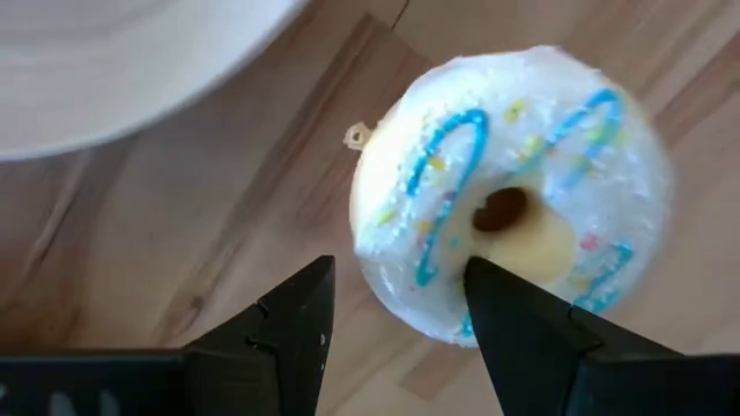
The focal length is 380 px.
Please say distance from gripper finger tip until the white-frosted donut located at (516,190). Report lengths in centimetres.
4cm

